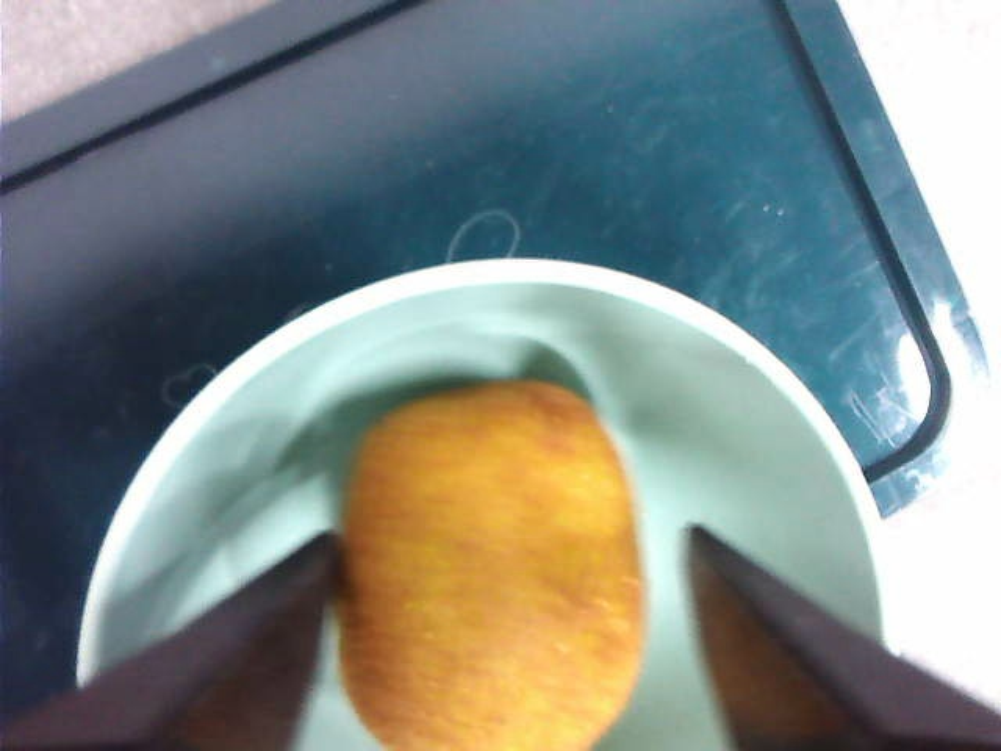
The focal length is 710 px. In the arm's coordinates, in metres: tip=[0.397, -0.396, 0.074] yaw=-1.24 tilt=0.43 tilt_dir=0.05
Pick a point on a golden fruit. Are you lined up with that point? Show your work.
Golden fruit: pixel (493, 565)
Spot straight below the gripper: (518, 546)
Error right in the image ≈ -0.005 m
Error up in the image ≈ -0.002 m
Image right, in the arm's axes = (cos(yaw), sin(yaw)) = (cos(-1.24), sin(-1.24)) = (0.325, -0.946)
Image up, in the arm's axes = (-sin(yaw), cos(yaw)) = (0.946, 0.325)
Move = error right × image right + error up × image up = -0.005 × (0.325, -0.946) + (-0.002) × (0.946, 0.325) = (-0.004, 0.004) m
New position = tip + move = (0.397, -0.396) + (-0.004, 0.004) = (0.393, -0.392) m
Length of the move = √((-0.004)² + 0.004²) = 0.006 m
Lined up (within 0.02 m)? 0.006 < 0.02, so yes
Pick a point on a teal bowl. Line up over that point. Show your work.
Teal bowl: pixel (782, 470)
Spot straight below the gripper: (518, 546)
Error right in the image ≈ 0.048 m
Error up in the image ≈ 0.012 m
Image right, in the arm's axes = (cos(yaw), sin(yaw)) = (cos(-1.24), sin(-1.24)) = (0.325, -0.946)
Image up, in the arm's axes = (-sin(yaw), cos(yaw)) = (0.946, 0.325)
Move = error right × image right + error up × image up = 0.048 × (0.325, -0.946) + 0.012 × (0.946, 0.325) = (0.027, -0.042) m
New position = tip + move = (0.397, -0.396) + (0.027, -0.042) = (0.424, -0.438) m
Length of the move = √(0.027² + (-0.042)²) = 0.050 m
Lined up before moving (within 0.02 m)? 0.050 ≥ 0.02, so no
